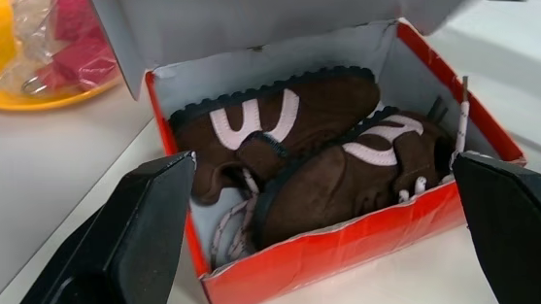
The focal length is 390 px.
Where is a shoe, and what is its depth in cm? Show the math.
Location: (395, 155)
Edge pixels: (252, 223), (443, 131)
Size in the image = √((443 − 252)² + (223 − 131)²) = 212 px
Real size ≈ 14.4 cm
Depth = focal length × real size ÷ size in the image = 390 × 14.4 ÷ 212 = 26.5 cm
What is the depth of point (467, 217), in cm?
9.6
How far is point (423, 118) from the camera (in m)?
0.276
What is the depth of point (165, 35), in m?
0.212
